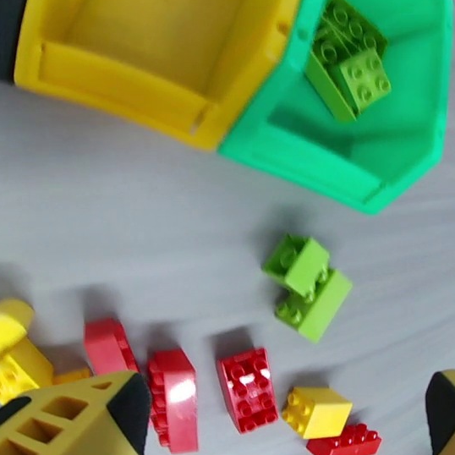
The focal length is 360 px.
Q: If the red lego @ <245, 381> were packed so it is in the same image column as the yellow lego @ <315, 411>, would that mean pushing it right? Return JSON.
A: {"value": "yes"}
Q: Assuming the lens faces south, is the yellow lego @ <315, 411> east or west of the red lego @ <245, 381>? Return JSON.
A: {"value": "west"}
